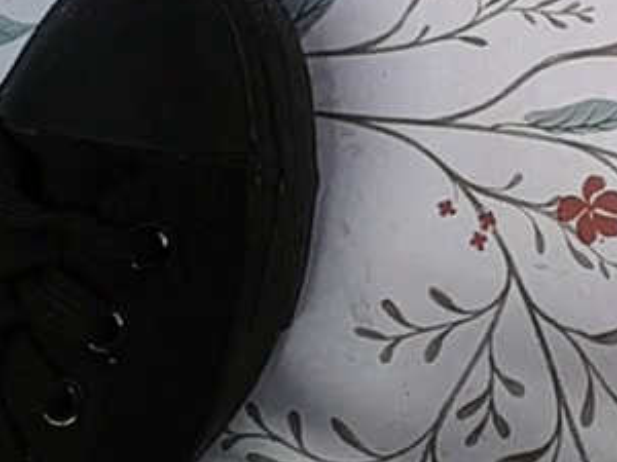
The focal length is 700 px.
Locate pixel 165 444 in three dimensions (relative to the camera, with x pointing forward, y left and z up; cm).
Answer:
(12.7, 2.6, -4.1)

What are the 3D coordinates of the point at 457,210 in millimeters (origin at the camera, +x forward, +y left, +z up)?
(158, -34, 4)

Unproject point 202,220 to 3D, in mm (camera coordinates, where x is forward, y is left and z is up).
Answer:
(129, 20, 2)

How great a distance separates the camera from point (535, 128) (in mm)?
156

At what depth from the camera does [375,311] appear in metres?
0.158

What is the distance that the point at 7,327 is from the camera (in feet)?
0.427

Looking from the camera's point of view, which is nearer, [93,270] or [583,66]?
[93,270]

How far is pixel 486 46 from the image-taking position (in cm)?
16.2

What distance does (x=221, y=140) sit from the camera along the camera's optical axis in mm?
132

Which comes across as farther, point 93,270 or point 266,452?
point 266,452

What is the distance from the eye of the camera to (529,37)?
16.0 cm

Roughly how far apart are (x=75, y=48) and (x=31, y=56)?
0.68 inches

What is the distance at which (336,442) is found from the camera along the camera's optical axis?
0.155m

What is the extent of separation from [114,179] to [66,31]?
0.040 meters

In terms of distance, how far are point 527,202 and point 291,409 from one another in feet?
0.232

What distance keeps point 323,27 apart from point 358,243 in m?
0.056

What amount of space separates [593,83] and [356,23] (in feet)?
0.199

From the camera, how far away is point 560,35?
0.519 feet

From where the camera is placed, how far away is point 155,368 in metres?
0.125

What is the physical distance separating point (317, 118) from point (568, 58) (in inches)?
2.48

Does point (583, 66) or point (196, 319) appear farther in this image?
point (583, 66)
